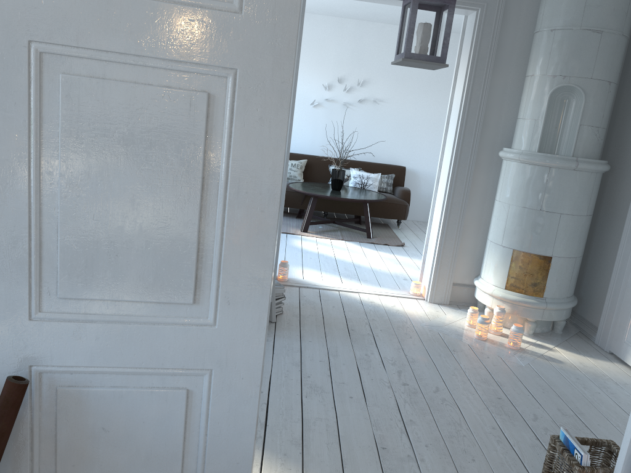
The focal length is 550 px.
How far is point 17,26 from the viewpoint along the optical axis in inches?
43.0

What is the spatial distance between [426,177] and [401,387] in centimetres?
580

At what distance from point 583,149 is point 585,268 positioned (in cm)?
113

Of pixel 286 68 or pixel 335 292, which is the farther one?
pixel 335 292

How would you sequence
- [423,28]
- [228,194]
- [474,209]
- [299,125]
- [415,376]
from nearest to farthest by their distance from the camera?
[228,194]
[423,28]
[415,376]
[474,209]
[299,125]

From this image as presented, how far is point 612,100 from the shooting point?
12.6 feet

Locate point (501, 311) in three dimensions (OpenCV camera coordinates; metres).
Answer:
(1.36, 0.48, 3.99)

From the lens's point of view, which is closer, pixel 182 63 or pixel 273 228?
pixel 182 63

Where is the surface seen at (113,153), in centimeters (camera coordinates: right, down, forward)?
(-44, -20, 119)

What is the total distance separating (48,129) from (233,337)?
2.05 feet

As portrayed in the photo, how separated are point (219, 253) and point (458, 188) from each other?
3421 mm

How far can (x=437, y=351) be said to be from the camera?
3599 millimetres

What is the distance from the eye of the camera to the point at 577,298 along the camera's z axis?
4.55 metres

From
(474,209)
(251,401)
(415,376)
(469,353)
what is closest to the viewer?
(251,401)

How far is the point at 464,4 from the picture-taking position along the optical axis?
13.3 ft

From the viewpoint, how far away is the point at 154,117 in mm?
1184

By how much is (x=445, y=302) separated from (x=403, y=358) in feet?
4.33

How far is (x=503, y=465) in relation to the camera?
2.44 metres

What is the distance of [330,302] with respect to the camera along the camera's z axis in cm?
430

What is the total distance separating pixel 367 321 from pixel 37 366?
293 cm

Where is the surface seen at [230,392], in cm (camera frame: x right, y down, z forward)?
(-21, 37, 138)

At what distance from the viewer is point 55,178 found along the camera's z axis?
3.88ft

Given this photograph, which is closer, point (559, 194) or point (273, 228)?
point (273, 228)
